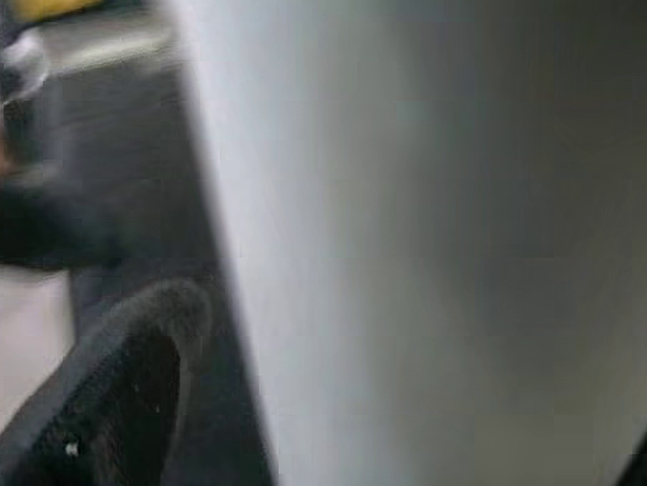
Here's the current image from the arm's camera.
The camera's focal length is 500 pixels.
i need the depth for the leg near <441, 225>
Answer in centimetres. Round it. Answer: 5 centimetres
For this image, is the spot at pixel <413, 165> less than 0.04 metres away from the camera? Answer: No
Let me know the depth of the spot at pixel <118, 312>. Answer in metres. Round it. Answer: 0.08 metres
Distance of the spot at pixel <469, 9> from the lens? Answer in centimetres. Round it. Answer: 5 centimetres
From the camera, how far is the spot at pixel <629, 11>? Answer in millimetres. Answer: 42 millimetres
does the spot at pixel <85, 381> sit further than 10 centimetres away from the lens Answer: No
